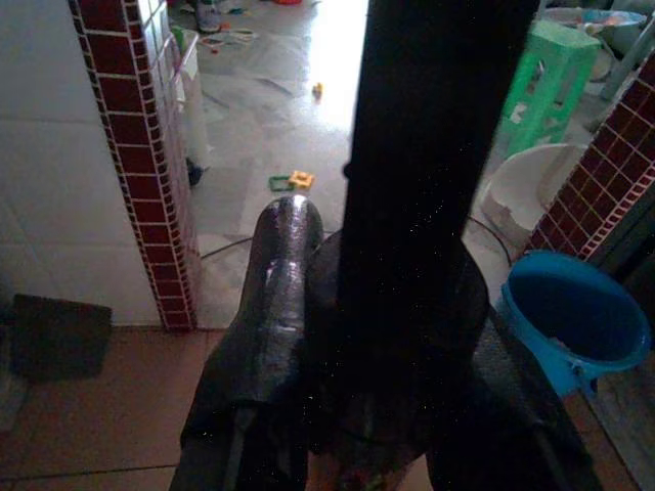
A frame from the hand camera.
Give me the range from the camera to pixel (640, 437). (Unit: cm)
89
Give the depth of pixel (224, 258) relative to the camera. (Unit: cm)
109
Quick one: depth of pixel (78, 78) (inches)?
20
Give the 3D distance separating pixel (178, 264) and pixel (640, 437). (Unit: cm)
101
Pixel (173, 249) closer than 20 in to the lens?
No
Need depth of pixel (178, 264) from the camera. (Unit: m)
0.78
